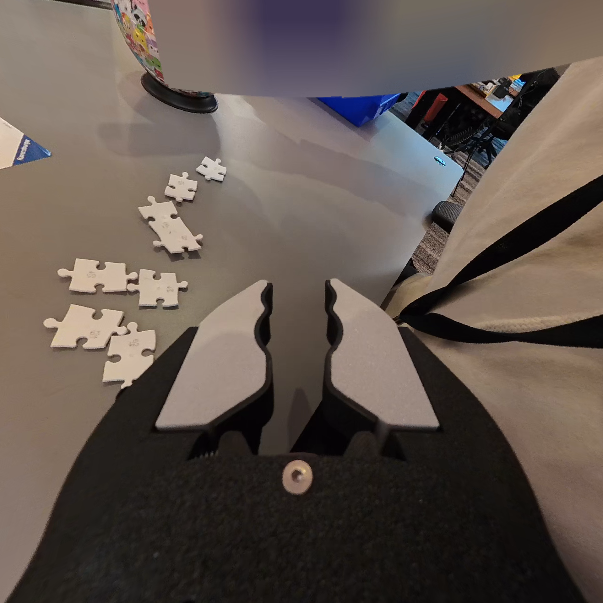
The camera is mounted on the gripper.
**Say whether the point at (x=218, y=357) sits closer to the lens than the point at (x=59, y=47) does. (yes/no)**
yes

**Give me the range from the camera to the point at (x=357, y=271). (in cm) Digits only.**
28.2

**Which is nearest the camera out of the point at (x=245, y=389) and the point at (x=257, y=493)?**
point at (x=257, y=493)

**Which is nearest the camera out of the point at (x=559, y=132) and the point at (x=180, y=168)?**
point at (x=559, y=132)

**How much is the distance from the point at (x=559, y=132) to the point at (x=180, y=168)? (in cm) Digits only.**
30.5

